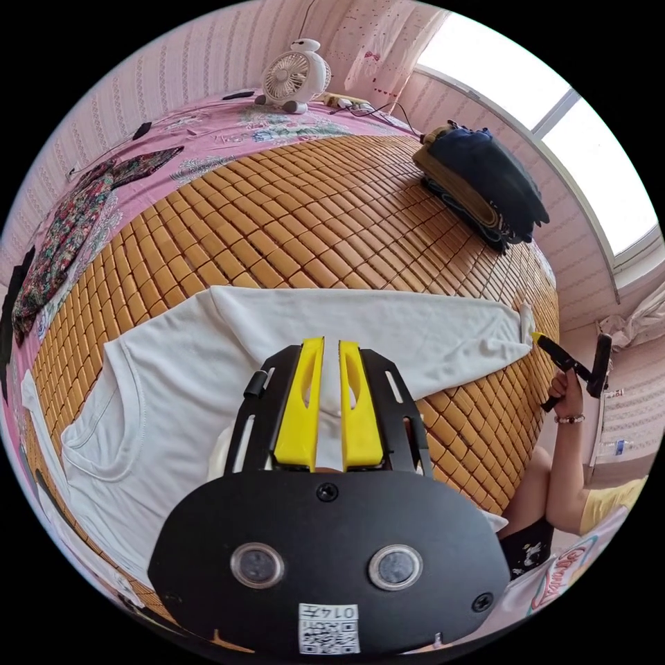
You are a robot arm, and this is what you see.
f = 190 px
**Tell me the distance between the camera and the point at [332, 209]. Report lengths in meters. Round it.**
I'd estimate 0.24 m.

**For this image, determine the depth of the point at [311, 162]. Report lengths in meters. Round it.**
I'd say 0.27 m.

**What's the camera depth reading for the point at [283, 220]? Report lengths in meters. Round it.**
Roughly 0.22 m.

